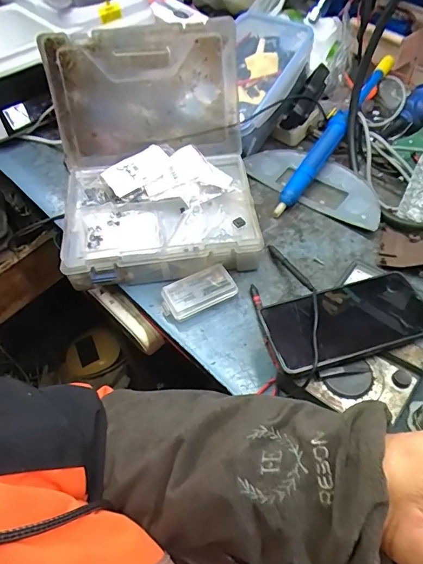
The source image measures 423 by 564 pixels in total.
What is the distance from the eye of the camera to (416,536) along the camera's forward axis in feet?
0.725

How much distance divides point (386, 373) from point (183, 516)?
226 mm

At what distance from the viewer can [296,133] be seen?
648mm

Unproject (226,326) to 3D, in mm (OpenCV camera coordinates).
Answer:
(17, 51, 468)

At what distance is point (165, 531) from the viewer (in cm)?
28.3

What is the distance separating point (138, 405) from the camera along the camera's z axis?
12.84 inches

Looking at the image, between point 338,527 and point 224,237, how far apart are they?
31.9cm

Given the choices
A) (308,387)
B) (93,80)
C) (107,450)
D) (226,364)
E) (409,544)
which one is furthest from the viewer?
(93,80)

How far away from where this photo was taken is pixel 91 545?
0.708 feet

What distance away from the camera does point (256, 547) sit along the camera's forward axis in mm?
258

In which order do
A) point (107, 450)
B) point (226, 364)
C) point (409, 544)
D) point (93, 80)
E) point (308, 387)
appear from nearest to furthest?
point (409, 544), point (107, 450), point (308, 387), point (226, 364), point (93, 80)

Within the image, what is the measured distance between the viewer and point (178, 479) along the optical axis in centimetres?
27.8

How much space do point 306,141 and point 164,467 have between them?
54.0 cm

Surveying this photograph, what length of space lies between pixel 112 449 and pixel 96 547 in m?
0.085

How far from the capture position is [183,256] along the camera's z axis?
0.478 metres

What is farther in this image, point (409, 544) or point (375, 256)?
point (375, 256)

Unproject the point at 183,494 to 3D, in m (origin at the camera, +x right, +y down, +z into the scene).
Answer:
(-0.018, 0.139, 0.269)

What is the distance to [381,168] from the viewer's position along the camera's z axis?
0.615m

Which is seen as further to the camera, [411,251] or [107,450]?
[411,251]

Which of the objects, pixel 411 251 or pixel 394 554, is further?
pixel 411 251

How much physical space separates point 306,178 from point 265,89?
144 mm

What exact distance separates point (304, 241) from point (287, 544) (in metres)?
0.371

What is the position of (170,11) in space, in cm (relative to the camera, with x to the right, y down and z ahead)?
(-7.3, -48.1, 73.3)
